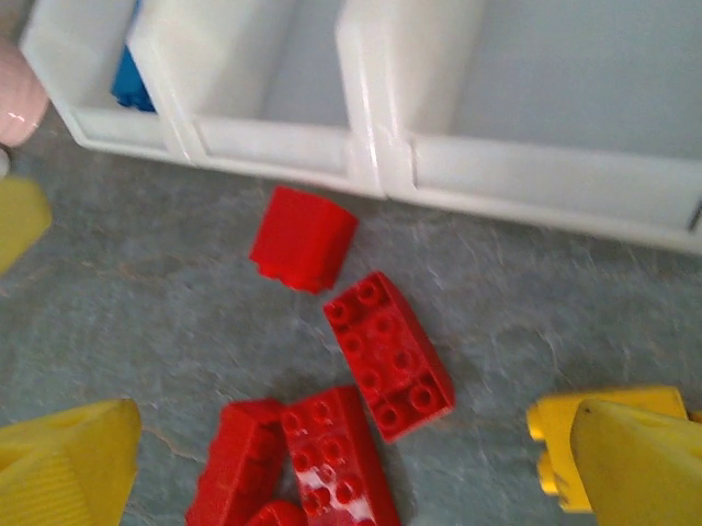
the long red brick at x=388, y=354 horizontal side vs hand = right
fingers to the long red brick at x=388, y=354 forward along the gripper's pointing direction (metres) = 0.07
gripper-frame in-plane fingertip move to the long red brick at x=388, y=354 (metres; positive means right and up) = (0.01, -0.04)
